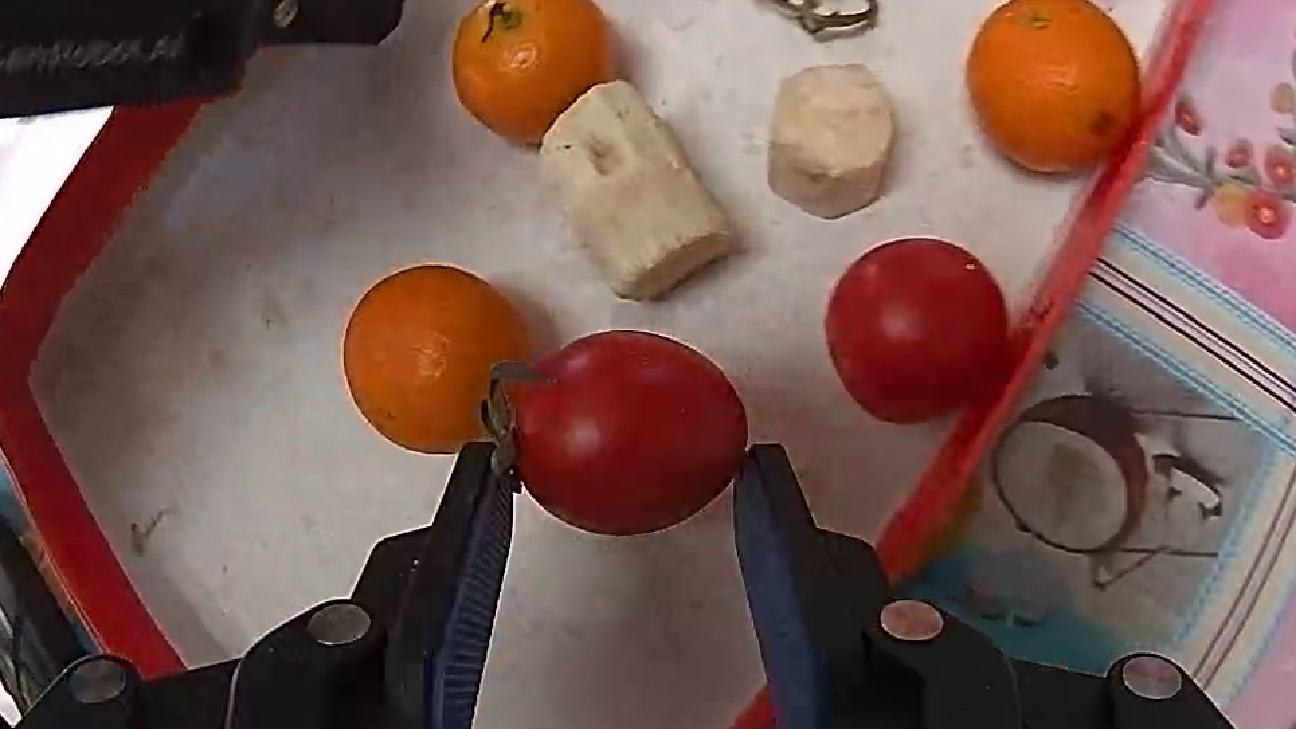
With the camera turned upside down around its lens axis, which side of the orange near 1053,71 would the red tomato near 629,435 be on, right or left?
right
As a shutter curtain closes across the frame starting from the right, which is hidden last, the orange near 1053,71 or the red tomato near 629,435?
the red tomato
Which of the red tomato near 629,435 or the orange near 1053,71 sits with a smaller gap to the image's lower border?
the red tomato
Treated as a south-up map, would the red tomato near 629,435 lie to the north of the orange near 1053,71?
yes
